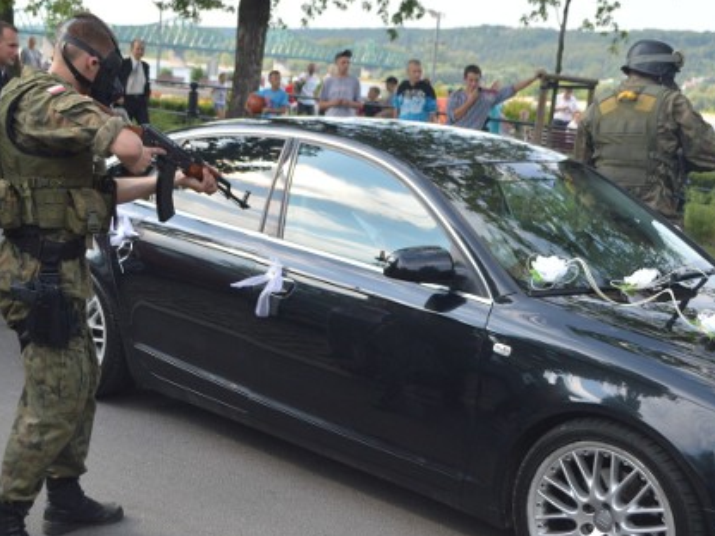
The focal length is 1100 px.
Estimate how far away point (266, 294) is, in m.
4.652
